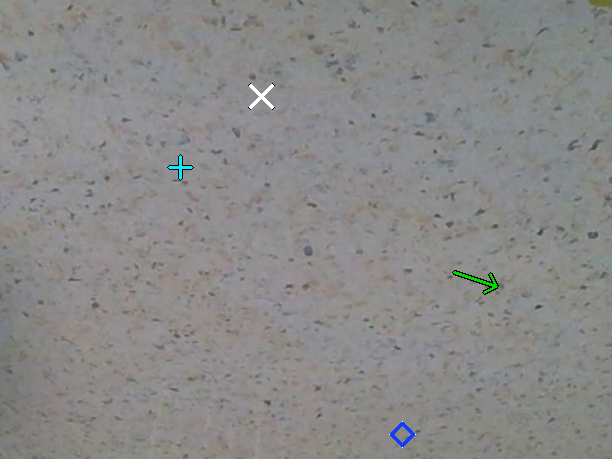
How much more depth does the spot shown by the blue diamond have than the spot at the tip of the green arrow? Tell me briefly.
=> 7.7 cm behind.
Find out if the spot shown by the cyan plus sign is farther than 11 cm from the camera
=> Yes.
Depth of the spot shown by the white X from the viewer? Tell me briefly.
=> Maybe 19.7 cm.
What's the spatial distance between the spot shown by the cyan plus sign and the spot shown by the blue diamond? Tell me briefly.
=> Somewhere around 18.9 cm.
